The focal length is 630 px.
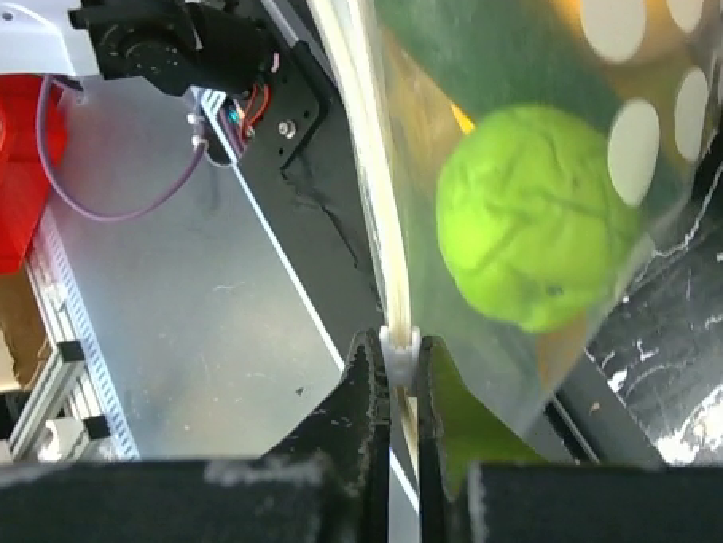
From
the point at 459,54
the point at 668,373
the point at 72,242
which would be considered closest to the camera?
the point at 459,54

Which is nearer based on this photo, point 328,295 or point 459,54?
point 459,54

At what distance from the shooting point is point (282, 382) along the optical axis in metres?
0.53

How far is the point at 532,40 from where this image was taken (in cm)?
18.1

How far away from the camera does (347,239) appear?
46.7 centimetres

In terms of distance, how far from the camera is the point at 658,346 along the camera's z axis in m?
0.31

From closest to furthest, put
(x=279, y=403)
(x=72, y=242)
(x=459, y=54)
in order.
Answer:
(x=459, y=54), (x=279, y=403), (x=72, y=242)

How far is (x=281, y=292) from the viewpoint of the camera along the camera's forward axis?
20.62 inches

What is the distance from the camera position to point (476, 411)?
95mm

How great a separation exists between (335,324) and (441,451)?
400 millimetres

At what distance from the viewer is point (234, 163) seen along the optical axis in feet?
1.85

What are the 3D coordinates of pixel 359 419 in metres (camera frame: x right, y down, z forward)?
(0.000, 0.022, 0.093)

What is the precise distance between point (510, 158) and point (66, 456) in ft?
2.54

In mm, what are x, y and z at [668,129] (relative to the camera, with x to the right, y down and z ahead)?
(112, -52, 217)

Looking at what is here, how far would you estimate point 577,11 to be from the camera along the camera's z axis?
188 millimetres

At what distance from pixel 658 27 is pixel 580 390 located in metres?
0.21

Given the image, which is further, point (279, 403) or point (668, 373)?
point (279, 403)

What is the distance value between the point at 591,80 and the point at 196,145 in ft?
1.52

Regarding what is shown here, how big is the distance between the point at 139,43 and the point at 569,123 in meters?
0.33

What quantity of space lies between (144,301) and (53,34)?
1.103 feet

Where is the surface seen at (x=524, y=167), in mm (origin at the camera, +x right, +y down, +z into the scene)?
(47, -30, 178)

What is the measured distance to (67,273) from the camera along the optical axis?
827 mm

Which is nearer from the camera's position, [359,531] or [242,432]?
[359,531]
